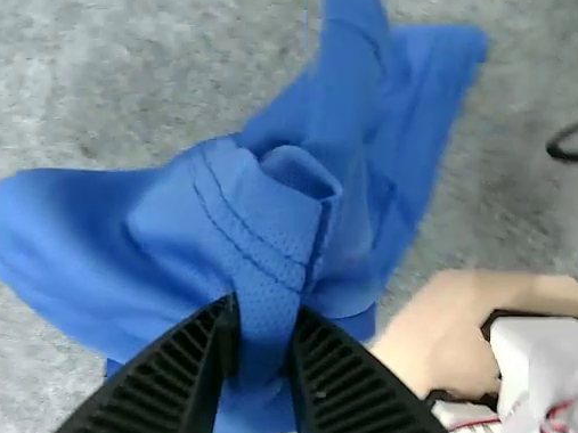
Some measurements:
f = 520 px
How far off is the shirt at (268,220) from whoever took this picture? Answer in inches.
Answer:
5.0 in
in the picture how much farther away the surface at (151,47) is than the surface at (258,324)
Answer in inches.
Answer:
5.8 in
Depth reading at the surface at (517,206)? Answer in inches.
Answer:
10.5 in
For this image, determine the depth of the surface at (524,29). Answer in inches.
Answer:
10.5 in
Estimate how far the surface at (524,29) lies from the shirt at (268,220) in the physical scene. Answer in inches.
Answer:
8.2 in
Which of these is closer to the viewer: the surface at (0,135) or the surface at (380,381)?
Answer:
The surface at (380,381)
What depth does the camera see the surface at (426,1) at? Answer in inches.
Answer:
10.6 in
